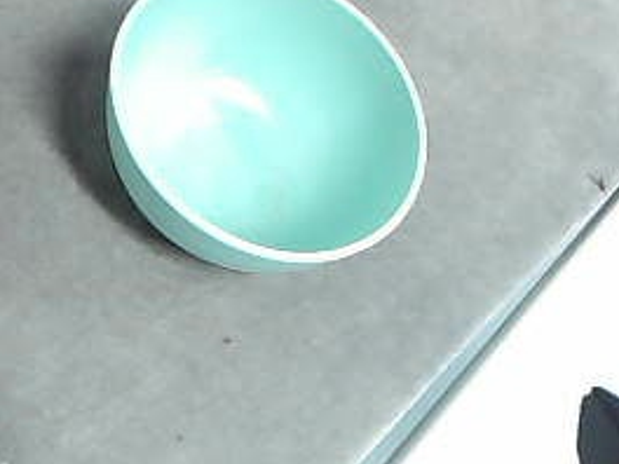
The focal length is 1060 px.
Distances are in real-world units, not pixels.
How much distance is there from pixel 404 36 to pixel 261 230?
0.136m

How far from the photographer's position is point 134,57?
38.8 centimetres

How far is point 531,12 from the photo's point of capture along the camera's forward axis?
1.738 feet

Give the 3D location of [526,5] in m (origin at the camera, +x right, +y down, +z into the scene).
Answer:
(0.107, -0.113, 0.531)

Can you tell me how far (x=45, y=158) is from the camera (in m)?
0.386

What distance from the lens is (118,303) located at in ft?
1.238

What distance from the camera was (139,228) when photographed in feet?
1.286

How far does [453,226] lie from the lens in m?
0.457

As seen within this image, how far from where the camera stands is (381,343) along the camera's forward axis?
418 mm

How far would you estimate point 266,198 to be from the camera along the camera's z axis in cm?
41.6

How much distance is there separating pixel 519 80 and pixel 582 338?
126 mm

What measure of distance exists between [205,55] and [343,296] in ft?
0.367

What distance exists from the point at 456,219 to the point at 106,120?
155 mm

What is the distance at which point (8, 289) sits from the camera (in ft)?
1.185

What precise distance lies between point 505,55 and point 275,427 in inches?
8.87

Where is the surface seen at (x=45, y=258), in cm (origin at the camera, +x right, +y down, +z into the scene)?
(-9.3, 1.0, 37.1)

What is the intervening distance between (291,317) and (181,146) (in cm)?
7.9

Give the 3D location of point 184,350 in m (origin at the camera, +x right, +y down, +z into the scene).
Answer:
(-0.045, 0.042, 0.381)
